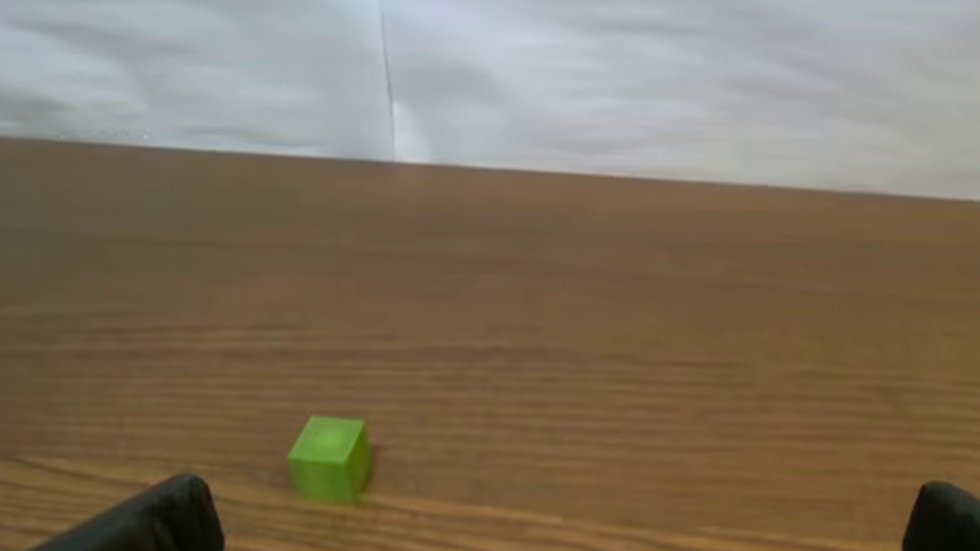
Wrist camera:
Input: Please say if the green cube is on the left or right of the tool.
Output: Left.
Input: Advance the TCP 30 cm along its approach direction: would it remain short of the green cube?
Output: No.
